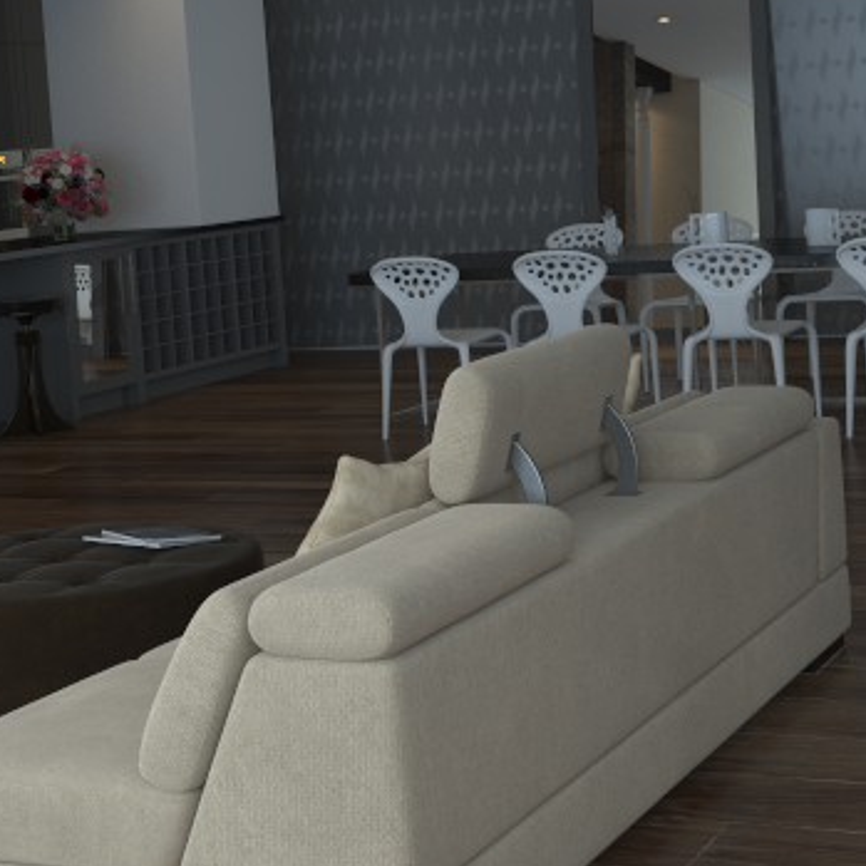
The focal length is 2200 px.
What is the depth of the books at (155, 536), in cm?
580.7
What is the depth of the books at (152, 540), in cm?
579.4
